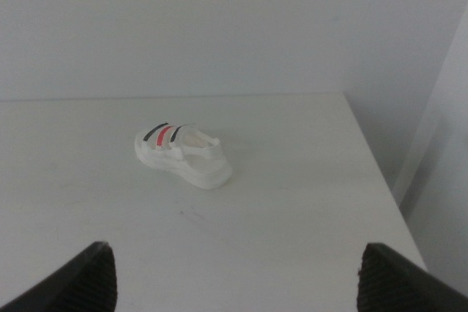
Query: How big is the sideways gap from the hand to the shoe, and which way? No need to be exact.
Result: left by 2 inches
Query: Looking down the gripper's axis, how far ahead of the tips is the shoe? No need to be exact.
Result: 13 inches
